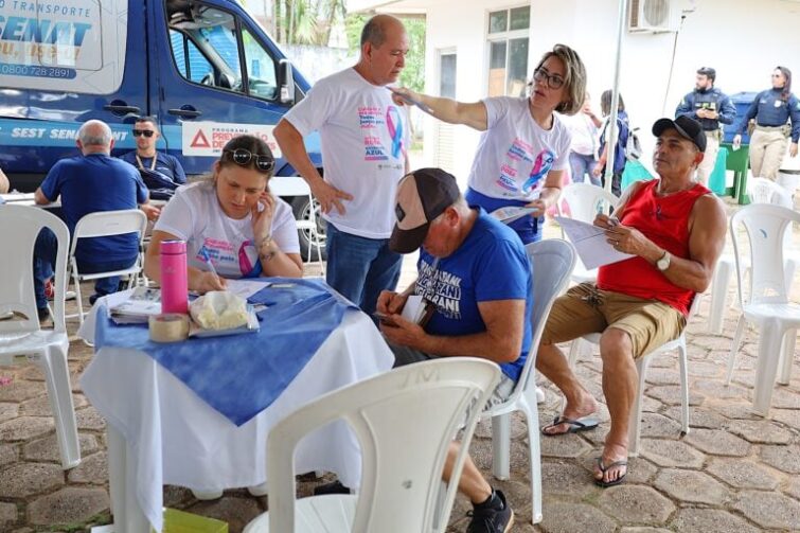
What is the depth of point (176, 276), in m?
1.67
